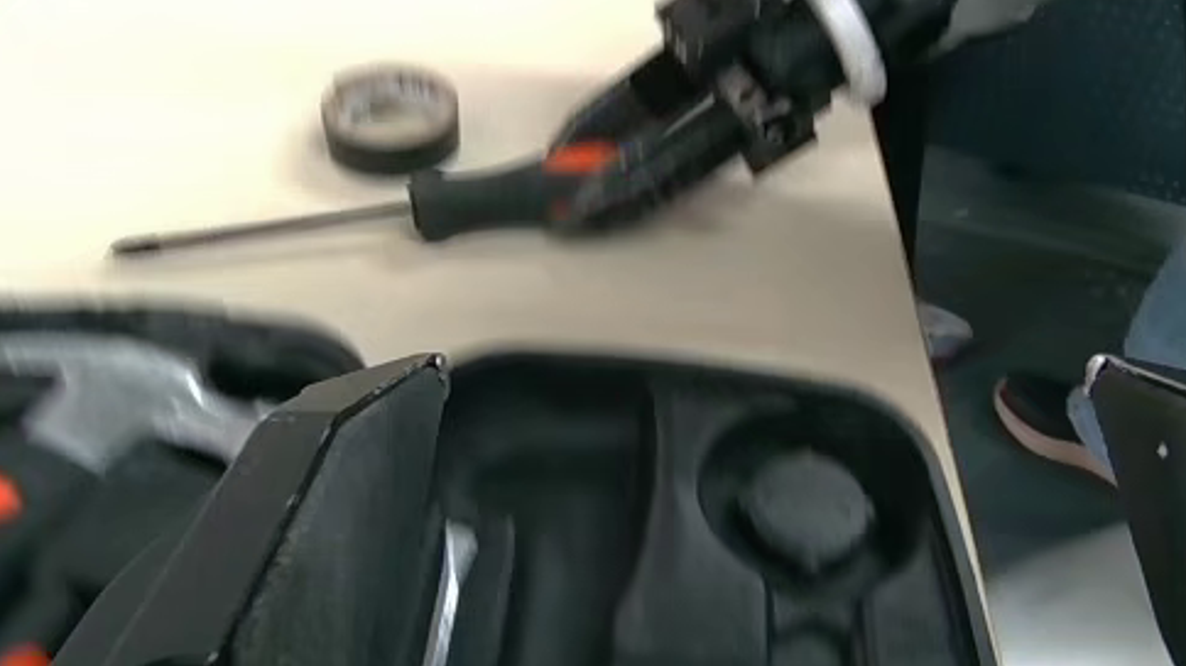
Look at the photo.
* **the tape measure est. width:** 0.048 m
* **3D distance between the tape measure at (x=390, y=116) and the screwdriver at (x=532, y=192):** 0.071 m
